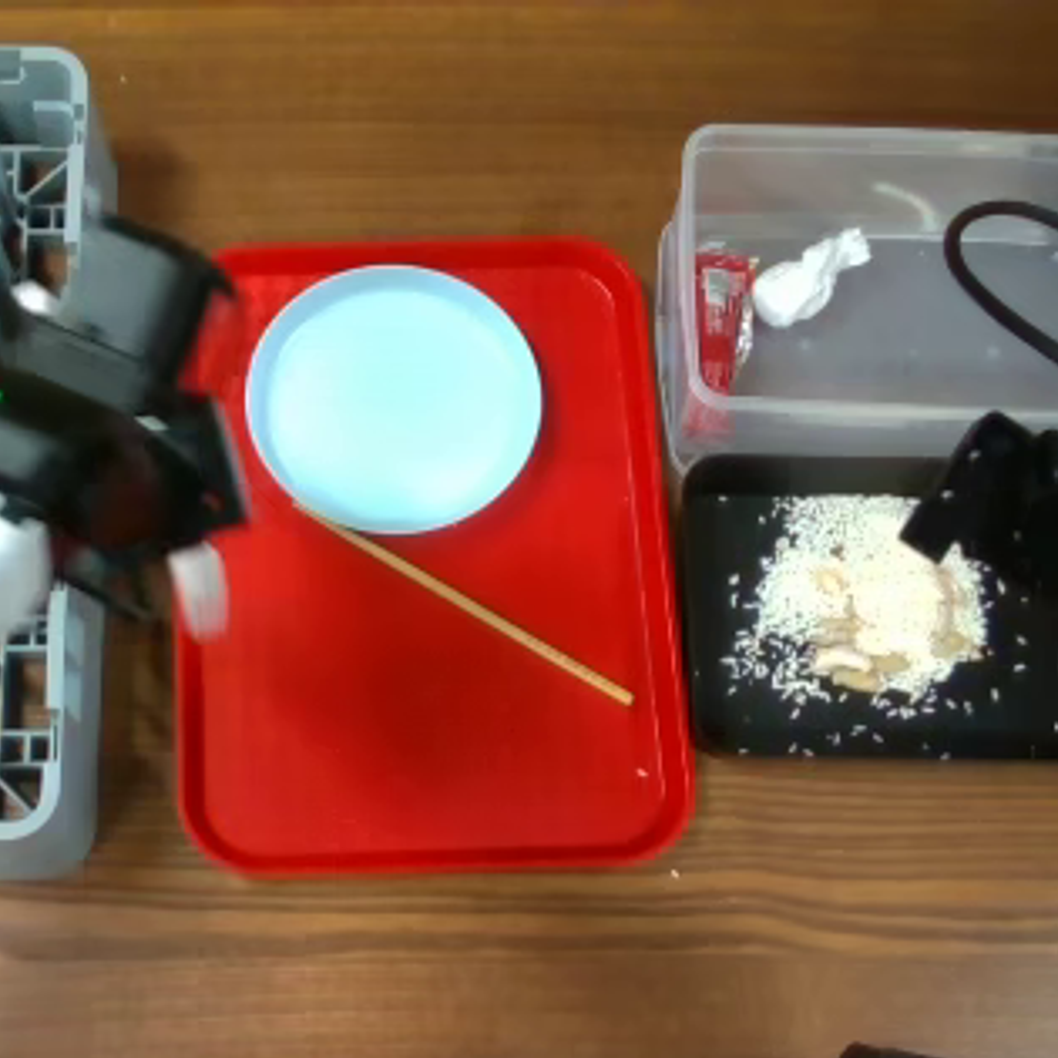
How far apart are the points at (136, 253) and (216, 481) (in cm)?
14.4
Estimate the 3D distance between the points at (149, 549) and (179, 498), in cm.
3.1
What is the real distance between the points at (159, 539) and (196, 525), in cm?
1.9
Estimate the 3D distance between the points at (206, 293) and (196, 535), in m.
0.129
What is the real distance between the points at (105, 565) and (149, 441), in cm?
7.8
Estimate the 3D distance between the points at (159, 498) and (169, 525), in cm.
3.6
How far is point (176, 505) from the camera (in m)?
0.673
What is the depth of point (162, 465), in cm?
64.8
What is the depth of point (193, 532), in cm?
69.0
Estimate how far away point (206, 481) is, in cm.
68.9
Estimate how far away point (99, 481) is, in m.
0.521
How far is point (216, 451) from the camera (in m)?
0.689
